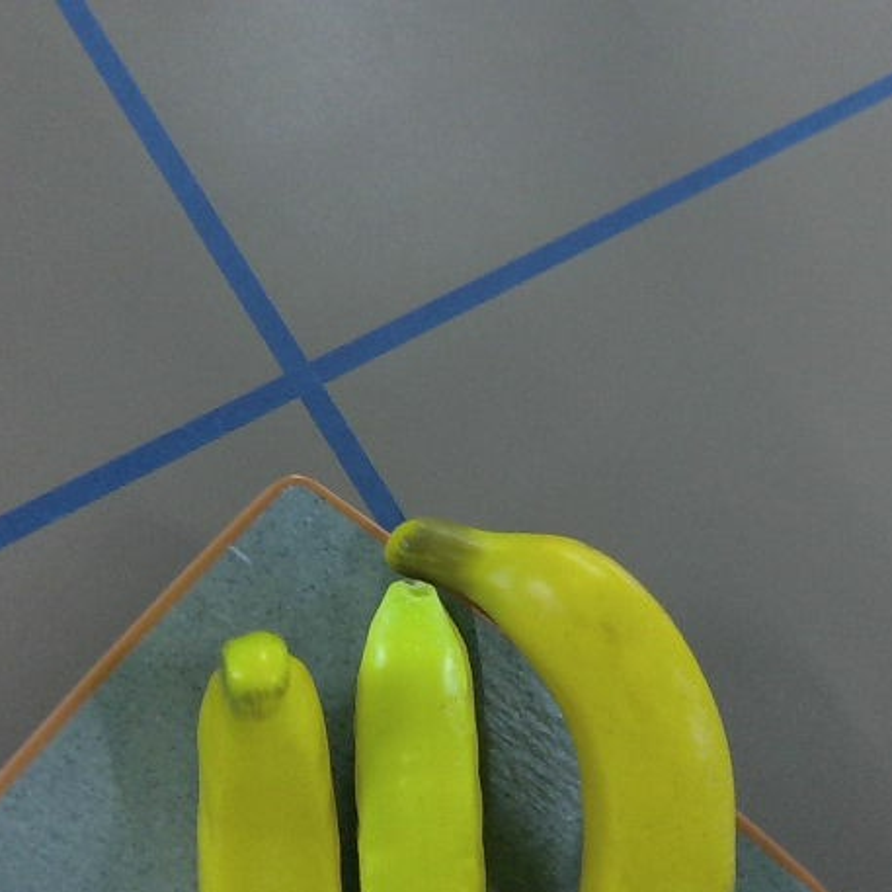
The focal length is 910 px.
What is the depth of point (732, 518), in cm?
36.3
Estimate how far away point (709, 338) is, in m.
0.383
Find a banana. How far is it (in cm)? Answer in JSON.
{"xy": [270, 840], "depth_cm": 22.2}
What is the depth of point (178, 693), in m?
0.246
